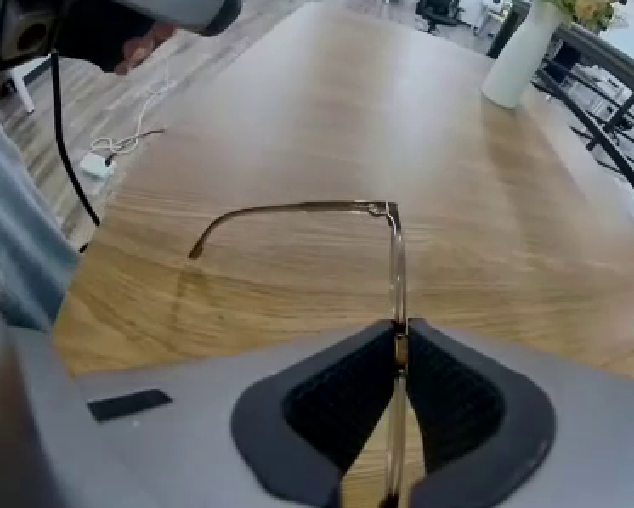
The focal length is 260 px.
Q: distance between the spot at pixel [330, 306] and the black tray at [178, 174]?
I can't find the black tray in this picture.
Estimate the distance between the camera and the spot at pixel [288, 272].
The depth is 0.205 metres.
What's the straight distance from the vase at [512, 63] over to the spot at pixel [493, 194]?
Looks like 0.347 metres.
